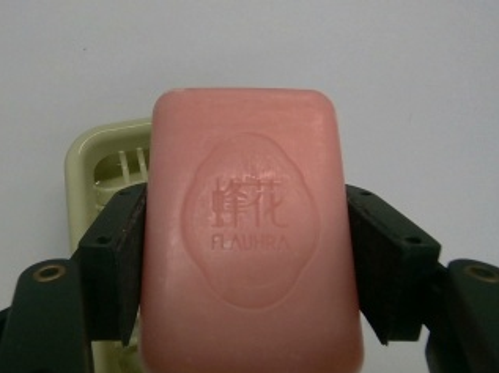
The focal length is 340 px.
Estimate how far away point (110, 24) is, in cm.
23.1
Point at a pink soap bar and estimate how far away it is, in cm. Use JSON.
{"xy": [249, 310], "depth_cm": 7.0}
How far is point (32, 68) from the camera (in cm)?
21.2
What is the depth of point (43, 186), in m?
0.179
